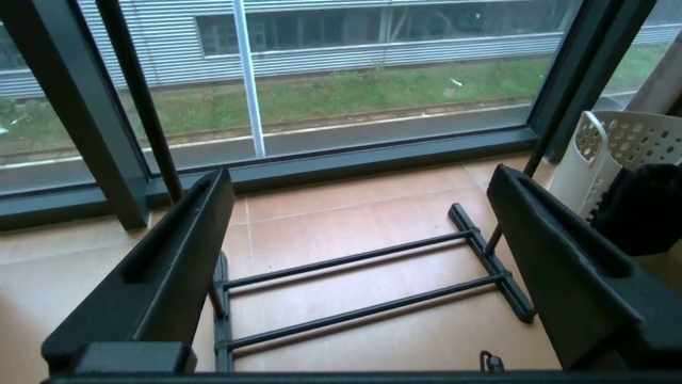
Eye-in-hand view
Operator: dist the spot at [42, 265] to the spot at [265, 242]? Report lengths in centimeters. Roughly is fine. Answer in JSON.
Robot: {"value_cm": 37}
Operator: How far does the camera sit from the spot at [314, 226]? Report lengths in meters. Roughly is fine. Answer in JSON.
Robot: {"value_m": 0.62}
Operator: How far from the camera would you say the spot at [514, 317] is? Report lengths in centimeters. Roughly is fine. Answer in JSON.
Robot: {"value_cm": 51}
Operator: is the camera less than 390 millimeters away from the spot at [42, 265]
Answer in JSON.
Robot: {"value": false}
